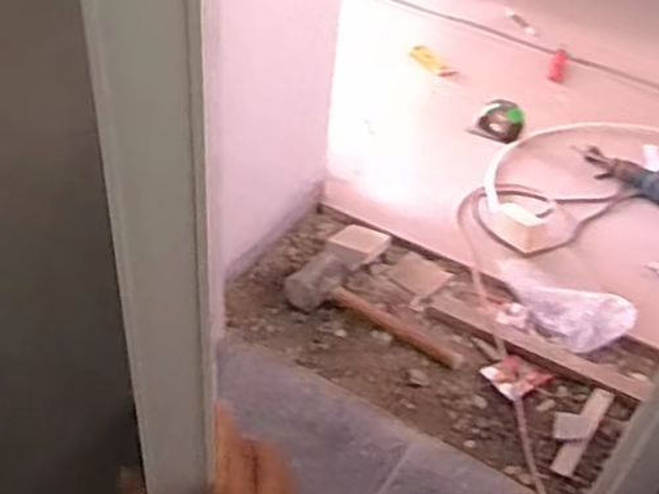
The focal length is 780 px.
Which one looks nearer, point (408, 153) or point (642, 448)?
point (642, 448)

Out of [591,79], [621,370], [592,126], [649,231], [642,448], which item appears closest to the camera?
[642,448]

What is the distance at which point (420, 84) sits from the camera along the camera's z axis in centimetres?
188.2

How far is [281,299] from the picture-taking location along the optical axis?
1.37 meters

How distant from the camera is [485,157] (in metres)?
1.67

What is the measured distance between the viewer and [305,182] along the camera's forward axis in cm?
139.3

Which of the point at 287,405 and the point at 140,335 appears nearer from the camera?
the point at 140,335

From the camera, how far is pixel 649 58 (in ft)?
7.66

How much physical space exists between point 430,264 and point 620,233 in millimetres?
394

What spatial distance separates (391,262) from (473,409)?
32.8cm

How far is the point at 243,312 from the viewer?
1324 millimetres

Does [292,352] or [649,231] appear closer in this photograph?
[292,352]

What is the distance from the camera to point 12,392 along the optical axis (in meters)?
0.89

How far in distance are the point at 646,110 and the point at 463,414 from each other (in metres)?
1.04

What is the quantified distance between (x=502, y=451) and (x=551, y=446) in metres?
0.08

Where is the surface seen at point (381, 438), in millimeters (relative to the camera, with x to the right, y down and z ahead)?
(75, 285, 1160)

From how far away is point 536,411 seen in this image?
1.23 metres

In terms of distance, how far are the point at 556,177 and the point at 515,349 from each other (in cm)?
46.1

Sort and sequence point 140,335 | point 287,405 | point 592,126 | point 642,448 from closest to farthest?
point 140,335
point 642,448
point 287,405
point 592,126

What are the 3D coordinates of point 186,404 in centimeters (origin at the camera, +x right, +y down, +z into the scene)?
(-6.4, 7.1, 34.4)

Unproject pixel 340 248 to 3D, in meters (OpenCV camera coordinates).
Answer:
(0.018, 0.004, 1.421)

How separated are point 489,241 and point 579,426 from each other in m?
0.38

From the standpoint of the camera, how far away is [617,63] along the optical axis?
228.5 centimetres
